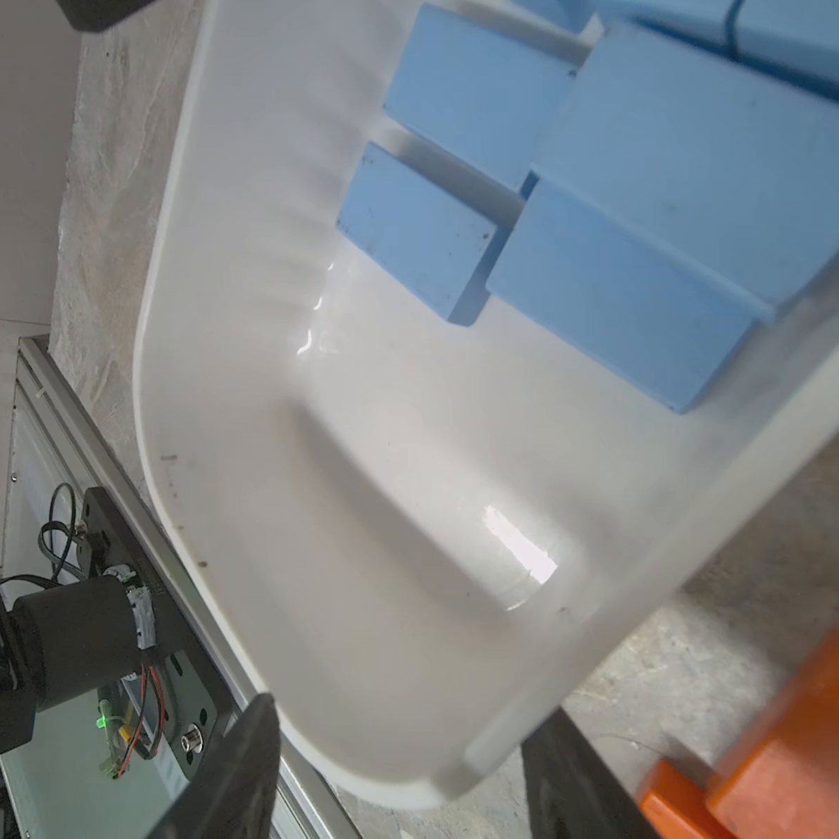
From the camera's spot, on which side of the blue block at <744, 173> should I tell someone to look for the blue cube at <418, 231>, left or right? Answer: Left.
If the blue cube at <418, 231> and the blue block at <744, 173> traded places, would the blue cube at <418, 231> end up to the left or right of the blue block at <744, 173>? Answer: Right.
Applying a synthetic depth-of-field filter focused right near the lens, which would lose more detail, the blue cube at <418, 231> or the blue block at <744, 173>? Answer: The blue cube.
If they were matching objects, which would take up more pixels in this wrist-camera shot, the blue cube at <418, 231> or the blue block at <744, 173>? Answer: The blue block.
